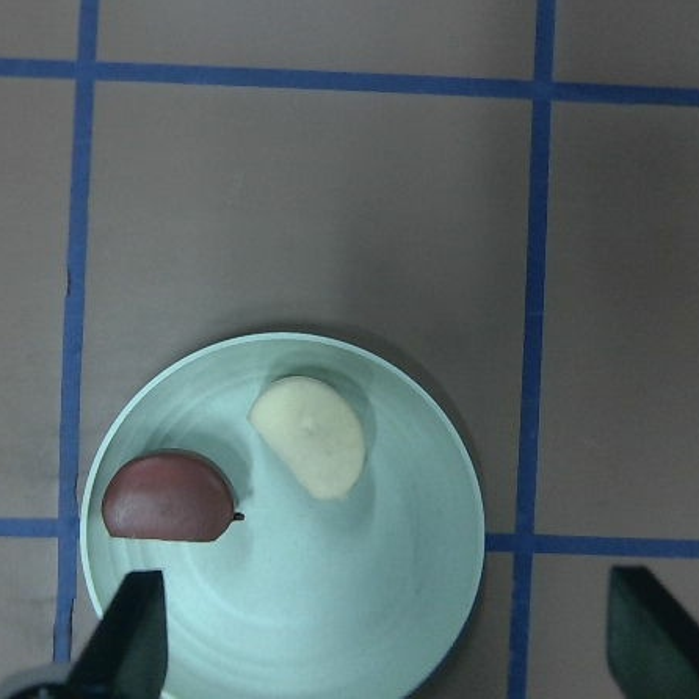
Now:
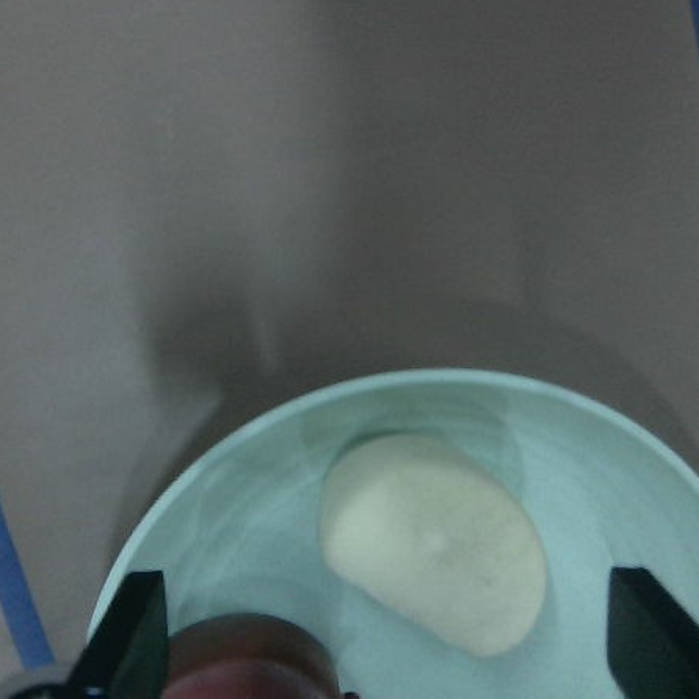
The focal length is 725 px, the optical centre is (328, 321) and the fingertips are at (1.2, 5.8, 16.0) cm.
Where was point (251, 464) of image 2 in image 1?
[225, 368]
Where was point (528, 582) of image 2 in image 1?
[351, 463]
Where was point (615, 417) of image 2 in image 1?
[425, 395]
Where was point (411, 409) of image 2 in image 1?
[321, 366]
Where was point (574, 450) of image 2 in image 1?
[405, 417]
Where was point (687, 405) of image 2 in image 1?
[477, 418]
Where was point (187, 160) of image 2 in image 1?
[244, 201]
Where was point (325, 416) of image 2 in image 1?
[273, 349]
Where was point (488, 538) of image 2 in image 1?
[336, 430]
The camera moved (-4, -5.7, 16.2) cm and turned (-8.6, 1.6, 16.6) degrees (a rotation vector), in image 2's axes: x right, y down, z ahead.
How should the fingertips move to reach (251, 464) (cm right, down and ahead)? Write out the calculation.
Same point in image 1: (225, 368)
Lens distortion: small
Corrected for the turn = (225, 368) rotated by (8.6, -1.6, -16.6) degrees = (207, 291)
Parallax in y = 291 - 464 = -173 px
Pixels from centre = 291 - 321 = -30 px
Depth = (focal length * move down - pixels from centre * move ahead) / parallax = (725 * (-5.7) - (-30) * 16.2) / (-173) = (-4132.5 - (-486)) / (-173) = -3646.5 / (-173) = 21.1 cm
Right of the camera = (x - centre x) * depth / focal length = (251 - 328) * 21.1 / 725 = -2.2 cm
Down from the camera = (y - centre y) * depth / focal length = (464 - 321) * 21.1 / 725 = 4.2 cm
From the fingertips = (right, down, depth) - fingertips = (-2.2, 4.2, 21.1) - (1.2, 5.8, 16.0) = (-3.4, -1.6, 5.1) cm
Between the fingers? no
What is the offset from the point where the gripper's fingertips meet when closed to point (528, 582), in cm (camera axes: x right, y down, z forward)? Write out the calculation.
Same point in image 1: (351, 463)
Lens distortion: small
Corrected for the turn = (351, 463) rotated by (8.6, -1.6, -16.6) degrees = (354, 345)
Parallax in y = 345 - 582 = -237 px
Pixels from centre = 345 - 321 = 24 px
Depth = (focal length * move down - pixels from centre * move ahead) / parallax = (725 * (-5.7) - 24 * 16.2) / (-237) = (-4132.5 - 388.8) / (-237) = -4521.3 / (-237) = 19.1 cm
Right of the camera = (x - centre x) * depth / focal length = (528 - 328) * 19.1 / 725 = 5.3 cm
Down from the camera = (y - centre y) * depth / focal length = (582 - 321) * 19.1 / 725 = 6.9 cm
From the fingertips = (right, down, depth) - fingertips = (5.3, 6.9, 19.1) - (1.2, 5.8, 16.0) = (4.1, 1.1, 3.1) cm
Between the fingers? no
